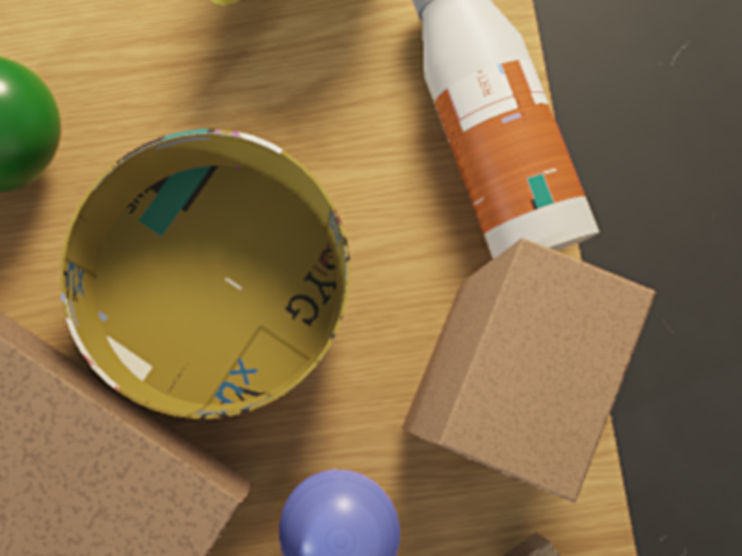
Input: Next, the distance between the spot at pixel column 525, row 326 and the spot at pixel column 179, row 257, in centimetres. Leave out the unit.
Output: 17
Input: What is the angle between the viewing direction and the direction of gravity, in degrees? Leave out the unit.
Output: 8
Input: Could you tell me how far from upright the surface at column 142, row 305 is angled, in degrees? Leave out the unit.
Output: 90
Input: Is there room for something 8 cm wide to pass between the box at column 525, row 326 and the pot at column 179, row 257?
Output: no
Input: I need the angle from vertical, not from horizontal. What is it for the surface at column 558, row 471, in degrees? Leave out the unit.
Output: 90
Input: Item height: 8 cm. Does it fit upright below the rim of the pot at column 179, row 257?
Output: no
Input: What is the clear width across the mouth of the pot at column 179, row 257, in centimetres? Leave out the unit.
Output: 11
